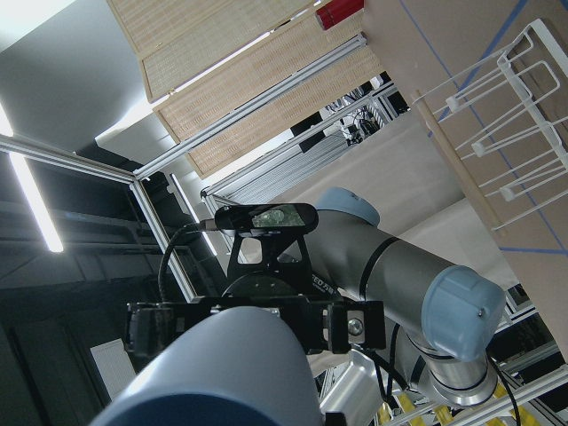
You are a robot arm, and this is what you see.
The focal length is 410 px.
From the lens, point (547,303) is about 3.6 ft away.
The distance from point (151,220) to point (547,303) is 4.0 ft.
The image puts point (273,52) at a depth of 5.8 ft.
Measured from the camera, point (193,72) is 6.0 ft away.
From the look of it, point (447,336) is 1.3 ft from the camera.
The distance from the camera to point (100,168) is 4.1 ft.
